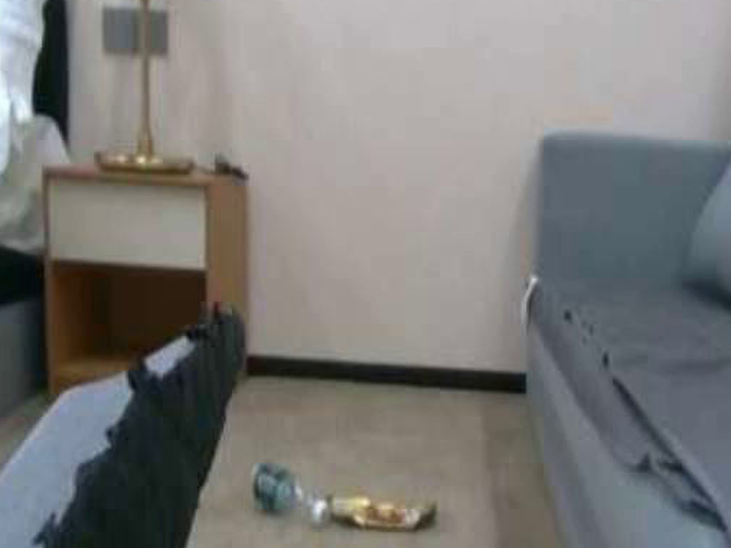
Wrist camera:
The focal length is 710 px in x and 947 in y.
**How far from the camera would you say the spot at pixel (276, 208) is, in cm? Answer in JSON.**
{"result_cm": 208.7}

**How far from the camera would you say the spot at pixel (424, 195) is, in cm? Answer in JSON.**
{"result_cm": 202.7}

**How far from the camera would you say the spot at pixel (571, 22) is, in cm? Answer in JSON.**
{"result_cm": 193.5}

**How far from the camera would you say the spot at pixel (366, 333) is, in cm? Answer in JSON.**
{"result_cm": 207.3}

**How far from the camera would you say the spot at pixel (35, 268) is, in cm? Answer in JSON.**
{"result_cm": 190.8}

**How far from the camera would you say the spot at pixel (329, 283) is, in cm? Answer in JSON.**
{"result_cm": 207.9}

